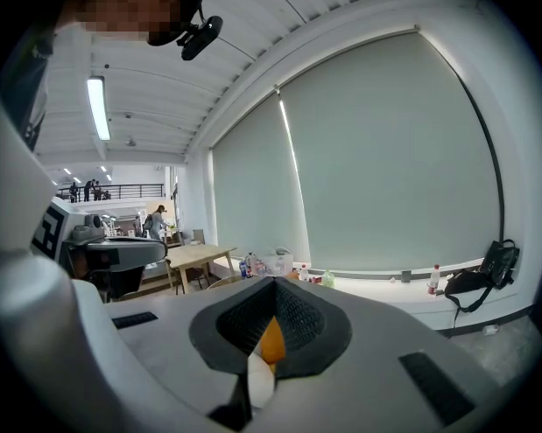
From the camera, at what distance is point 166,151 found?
8.279ft

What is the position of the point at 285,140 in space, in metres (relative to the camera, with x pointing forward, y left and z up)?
(1.274, -0.155, 0.801)

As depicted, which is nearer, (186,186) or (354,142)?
(354,142)

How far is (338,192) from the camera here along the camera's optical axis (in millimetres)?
990

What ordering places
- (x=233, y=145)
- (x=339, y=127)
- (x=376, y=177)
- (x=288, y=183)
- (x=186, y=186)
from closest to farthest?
(x=376, y=177), (x=339, y=127), (x=288, y=183), (x=233, y=145), (x=186, y=186)

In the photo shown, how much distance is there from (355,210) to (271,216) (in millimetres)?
880

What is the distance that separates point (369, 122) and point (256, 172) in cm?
127.5

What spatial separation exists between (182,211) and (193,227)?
1.095m

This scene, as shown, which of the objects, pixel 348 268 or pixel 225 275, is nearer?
pixel 348 268

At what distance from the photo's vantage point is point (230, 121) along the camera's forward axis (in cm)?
170.9

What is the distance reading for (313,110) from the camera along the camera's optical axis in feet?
3.284

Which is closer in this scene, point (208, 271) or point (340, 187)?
point (340, 187)

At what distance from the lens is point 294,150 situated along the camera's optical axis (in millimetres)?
1197

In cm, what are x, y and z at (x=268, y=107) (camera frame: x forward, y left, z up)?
(135.3, 3.6, 134.5)

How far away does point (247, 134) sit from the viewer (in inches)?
64.50

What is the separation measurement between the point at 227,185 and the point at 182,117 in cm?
144.2

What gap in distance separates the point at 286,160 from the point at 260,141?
1.629ft

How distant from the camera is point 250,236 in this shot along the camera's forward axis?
5.957ft

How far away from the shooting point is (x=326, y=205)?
1.070m

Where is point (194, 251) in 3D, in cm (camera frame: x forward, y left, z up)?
(168.8, 106.5, -49.3)

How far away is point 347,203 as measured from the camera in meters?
0.956

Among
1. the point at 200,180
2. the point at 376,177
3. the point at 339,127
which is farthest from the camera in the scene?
the point at 200,180

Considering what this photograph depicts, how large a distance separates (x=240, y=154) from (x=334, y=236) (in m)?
1.620
